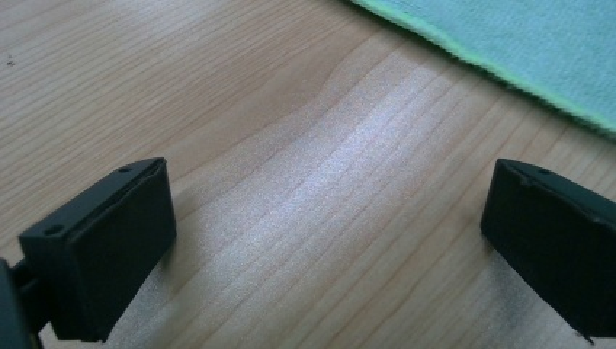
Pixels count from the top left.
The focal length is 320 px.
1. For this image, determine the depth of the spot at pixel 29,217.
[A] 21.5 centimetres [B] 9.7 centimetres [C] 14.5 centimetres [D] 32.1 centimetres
B
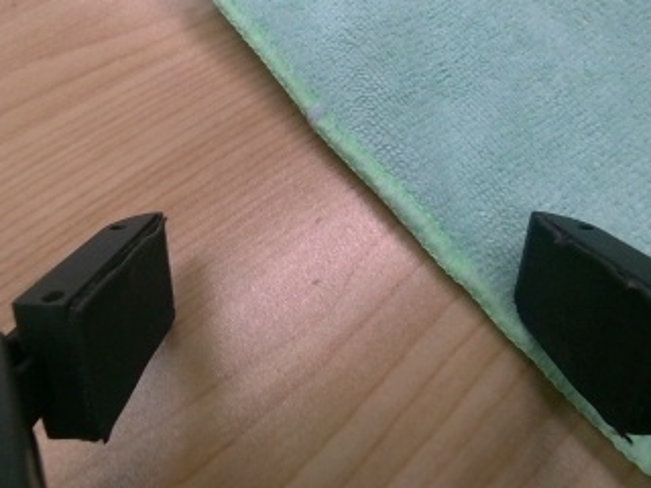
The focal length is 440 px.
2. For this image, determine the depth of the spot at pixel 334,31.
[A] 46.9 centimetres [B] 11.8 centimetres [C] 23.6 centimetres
B
